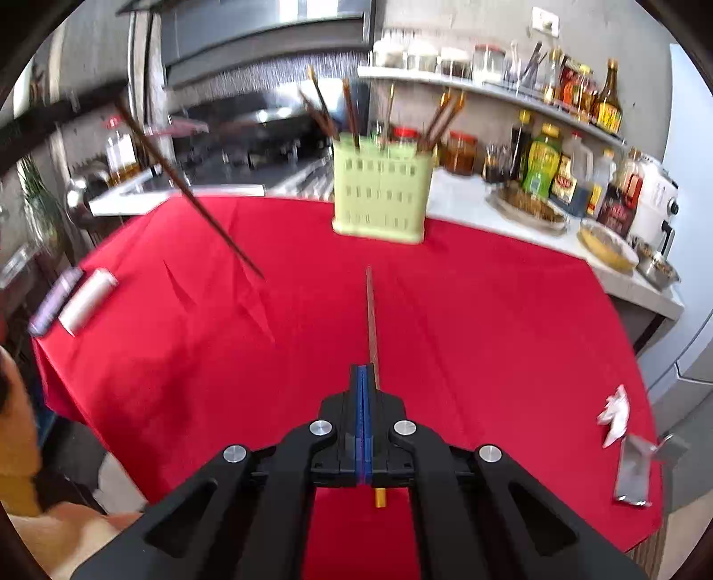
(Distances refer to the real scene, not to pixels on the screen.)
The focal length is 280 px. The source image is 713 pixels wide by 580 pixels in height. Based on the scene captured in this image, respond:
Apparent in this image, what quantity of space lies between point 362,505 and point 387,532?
0.03 meters

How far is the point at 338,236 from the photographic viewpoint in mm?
401

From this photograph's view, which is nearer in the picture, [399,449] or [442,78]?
[399,449]

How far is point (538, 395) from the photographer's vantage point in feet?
0.71

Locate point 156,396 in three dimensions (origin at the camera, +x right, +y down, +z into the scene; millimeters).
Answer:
(-193, 88, 197)

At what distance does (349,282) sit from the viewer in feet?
1.06

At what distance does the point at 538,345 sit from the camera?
26.0cm

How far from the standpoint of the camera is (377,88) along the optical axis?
2.149 ft

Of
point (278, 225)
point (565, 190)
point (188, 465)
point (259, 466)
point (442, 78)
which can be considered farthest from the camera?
point (565, 190)

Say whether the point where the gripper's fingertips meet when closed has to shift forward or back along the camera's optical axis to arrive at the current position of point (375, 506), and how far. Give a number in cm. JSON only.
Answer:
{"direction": "forward", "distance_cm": 2.4}

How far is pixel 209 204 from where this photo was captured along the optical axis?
49.6 cm

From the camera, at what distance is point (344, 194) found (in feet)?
1.22

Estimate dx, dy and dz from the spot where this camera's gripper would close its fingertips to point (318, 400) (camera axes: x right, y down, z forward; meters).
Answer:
(-0.035, 0.043, 0.085)

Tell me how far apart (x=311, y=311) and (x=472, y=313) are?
0.18m

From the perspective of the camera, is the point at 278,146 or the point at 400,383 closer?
the point at 400,383

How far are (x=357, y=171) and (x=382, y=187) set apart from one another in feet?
0.13

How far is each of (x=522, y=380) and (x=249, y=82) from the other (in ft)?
3.75

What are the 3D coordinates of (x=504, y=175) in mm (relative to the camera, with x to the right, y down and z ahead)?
(426, -381, 664)

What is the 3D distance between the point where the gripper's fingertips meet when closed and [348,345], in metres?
0.13

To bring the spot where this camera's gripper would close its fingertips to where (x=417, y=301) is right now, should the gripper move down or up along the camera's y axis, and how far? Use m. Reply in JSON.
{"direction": "up", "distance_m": 0.039}

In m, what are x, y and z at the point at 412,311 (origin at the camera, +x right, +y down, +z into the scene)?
(0.057, 0.008, 0.293)

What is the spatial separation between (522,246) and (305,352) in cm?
40.5

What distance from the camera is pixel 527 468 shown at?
166 millimetres

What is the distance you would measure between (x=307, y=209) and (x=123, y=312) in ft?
1.15

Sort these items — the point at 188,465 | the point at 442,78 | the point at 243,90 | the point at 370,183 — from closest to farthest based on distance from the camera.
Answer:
the point at 188,465, the point at 370,183, the point at 442,78, the point at 243,90

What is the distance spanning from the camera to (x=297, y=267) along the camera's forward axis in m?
0.34

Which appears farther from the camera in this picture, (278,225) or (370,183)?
(278,225)
